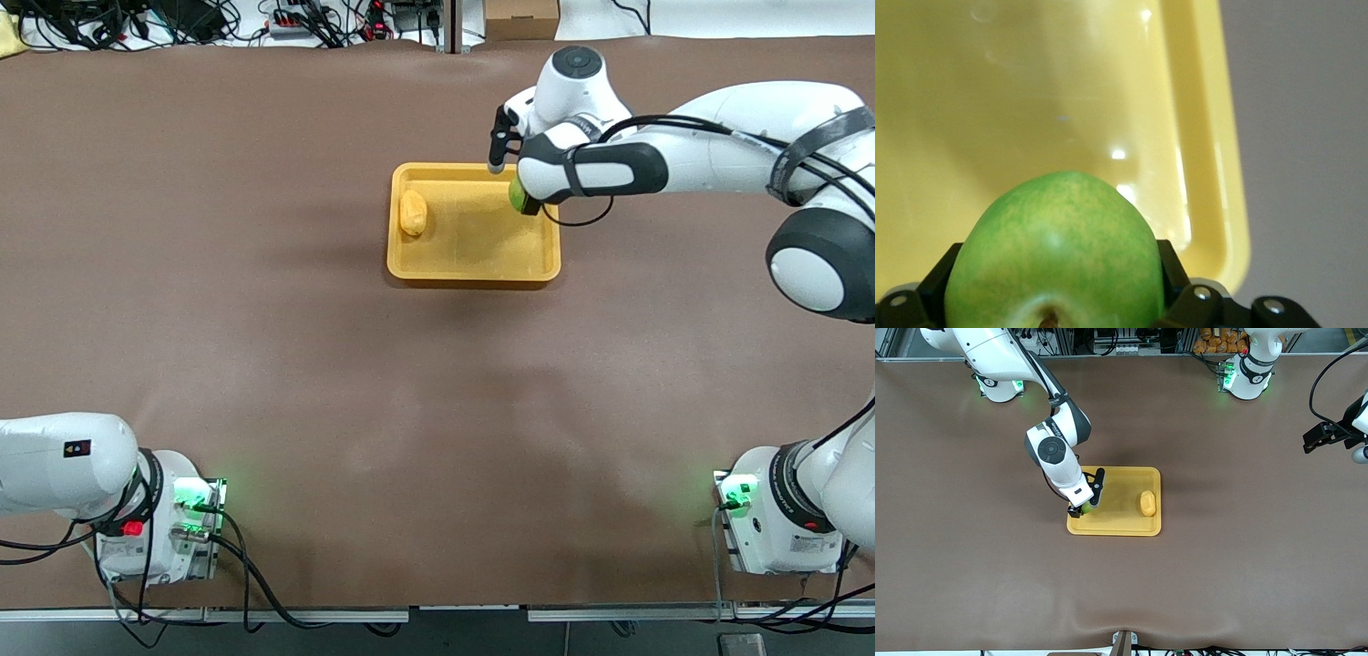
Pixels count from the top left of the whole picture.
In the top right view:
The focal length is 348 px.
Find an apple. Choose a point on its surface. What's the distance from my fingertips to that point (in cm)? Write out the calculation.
Where the fingertips would meet: at (1062, 250), depth: about 16.4 cm
Apple: at (1056, 258), depth: about 10.3 cm
Ahead = object depth - fingertip depth = 10.3 - 16.4 = -6.1 cm
Right of the fingertips: about 0.2 cm
Down from the fingertips: about -2.0 cm
Straight-line distance = sqrt(ahead^2 + right^2 + down^2) = sqrt((-6.1)^2 + 0.2^2 + (-2.0)^2) = 6.4 cm
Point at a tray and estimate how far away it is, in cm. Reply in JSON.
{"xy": [1021, 88], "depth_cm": 21.1}
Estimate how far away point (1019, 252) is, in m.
0.10
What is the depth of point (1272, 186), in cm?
22.2
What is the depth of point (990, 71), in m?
0.21
